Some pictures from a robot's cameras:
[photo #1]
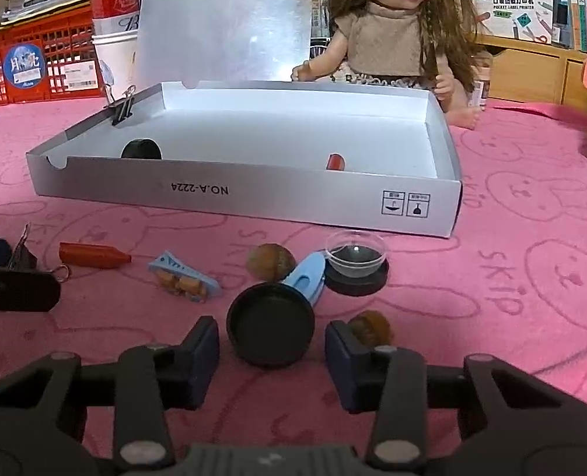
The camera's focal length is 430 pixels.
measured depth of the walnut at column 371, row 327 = 6 inches.
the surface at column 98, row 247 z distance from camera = 9 inches.
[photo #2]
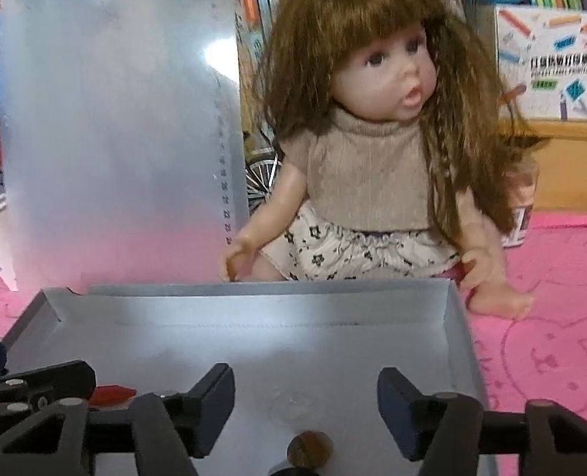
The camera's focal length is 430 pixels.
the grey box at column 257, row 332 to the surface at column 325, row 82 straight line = 6 inches.
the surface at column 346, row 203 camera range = 12 inches.
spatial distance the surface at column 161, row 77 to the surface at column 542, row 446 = 13 inches.
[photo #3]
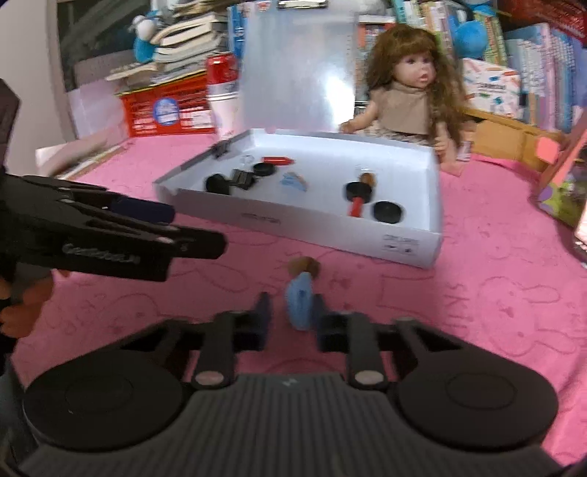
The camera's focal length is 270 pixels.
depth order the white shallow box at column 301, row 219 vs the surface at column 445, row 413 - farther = The white shallow box at column 301, row 219.
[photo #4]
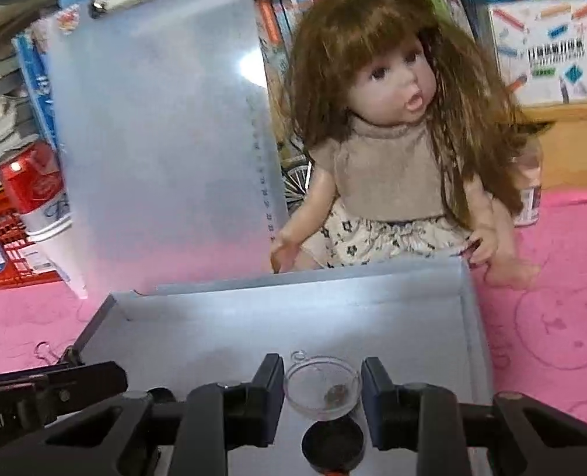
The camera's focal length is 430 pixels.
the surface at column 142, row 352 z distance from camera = 13 inches.
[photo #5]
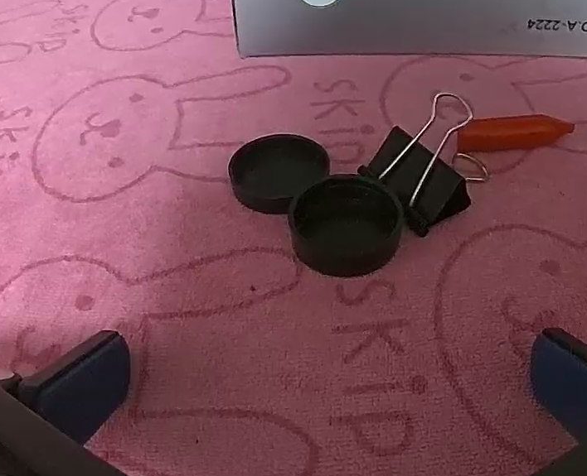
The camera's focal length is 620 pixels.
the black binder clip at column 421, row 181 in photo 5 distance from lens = 7 inches.
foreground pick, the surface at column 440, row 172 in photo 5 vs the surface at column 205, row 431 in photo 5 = The surface at column 205, row 431 in photo 5.
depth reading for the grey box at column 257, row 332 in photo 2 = 11 inches.
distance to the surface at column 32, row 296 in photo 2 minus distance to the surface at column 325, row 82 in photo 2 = 4 inches.
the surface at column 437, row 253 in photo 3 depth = 7 inches.
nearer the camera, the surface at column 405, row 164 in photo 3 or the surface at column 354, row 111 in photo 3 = The surface at column 405, row 164 in photo 3.
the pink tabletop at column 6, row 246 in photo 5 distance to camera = 8 inches.
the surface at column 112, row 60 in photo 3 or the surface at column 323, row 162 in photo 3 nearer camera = The surface at column 323, row 162 in photo 3.
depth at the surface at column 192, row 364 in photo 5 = 6 inches.
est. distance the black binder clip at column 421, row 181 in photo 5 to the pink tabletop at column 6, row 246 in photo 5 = 5 inches.
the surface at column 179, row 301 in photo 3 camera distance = 7 inches.
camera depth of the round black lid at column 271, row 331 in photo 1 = 6 inches.
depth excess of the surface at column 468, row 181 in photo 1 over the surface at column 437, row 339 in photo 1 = 5 inches.
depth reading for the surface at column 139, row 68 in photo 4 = 15 inches.
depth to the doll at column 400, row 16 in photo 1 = 17 inches.
